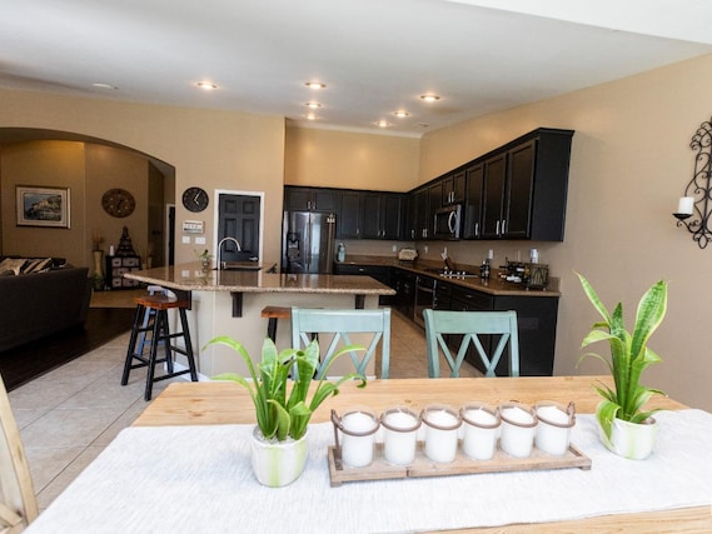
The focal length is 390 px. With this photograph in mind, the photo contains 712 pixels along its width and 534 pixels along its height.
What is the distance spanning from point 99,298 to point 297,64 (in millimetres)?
5823

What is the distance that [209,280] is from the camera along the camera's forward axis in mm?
2949

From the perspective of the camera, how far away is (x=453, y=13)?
2.57 meters

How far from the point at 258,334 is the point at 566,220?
9.58ft

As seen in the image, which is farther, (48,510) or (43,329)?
(43,329)

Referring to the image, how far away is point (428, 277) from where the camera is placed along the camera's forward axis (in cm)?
493

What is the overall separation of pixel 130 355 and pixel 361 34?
3.10m

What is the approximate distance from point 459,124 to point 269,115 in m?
2.79

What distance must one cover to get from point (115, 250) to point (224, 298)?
6554mm

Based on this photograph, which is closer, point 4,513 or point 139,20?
point 4,513

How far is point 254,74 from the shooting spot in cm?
408

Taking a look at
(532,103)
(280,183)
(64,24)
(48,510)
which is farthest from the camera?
(280,183)

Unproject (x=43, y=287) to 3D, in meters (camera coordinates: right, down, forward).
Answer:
(-3.26, 0.21, 4.05)

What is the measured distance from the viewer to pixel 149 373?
9.39 ft

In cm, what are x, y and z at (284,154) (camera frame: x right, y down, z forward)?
(-117, -185, 636)

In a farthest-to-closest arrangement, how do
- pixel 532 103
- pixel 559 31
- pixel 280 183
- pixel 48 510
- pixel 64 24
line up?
pixel 280 183, pixel 532 103, pixel 64 24, pixel 559 31, pixel 48 510

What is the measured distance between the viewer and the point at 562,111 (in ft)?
12.0

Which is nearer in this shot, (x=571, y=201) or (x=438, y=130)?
(x=571, y=201)

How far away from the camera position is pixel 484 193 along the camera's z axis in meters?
4.17

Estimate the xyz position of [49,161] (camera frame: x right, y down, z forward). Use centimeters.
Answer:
(-602, -206, 763)

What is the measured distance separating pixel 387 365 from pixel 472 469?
0.72 m

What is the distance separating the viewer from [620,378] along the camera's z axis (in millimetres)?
978

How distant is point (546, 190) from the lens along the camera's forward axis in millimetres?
3449
